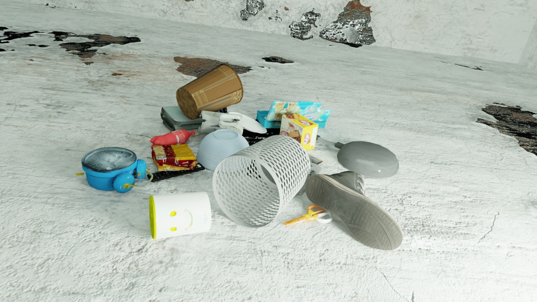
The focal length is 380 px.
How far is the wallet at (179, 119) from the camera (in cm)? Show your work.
Edges: (161, 118), (201, 117)
True size across the view ≈ 12.5 cm
Size in pixels = √((201 - 161)² + (118 - 117)²) = 40 px
Depth = focal length · true size / size in pixels = 380 · 12.5 / 40 = 118.8 cm
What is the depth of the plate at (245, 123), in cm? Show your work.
Edges: (228, 112), (266, 131)
True size across the view ≈ 13.5 cm
Size in pixels = √((266 - 228)² + (131 - 112)²) = 42 px
Depth = focal length · true size / size in pixels = 380 · 13.5 / 42 = 122.1 cm
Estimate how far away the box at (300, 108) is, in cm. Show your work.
Edges: (256, 114), (330, 114)
True size across the view ≈ 24.3 cm
Size in pixels = 330 - 256 = 74 px
Depth = focal length · true size / size in pixels = 380 · 24.3 / 74 = 124.8 cm
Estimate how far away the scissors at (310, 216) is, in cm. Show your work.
Edges: (284, 222), (332, 220)
True size across the view ≈ 10.5 cm
Size in pixels = √((332 - 284)² + (222 - 220)²) = 48 px
Depth = focal length · true size / size in pixels = 380 · 10.5 / 48 = 83.1 cm
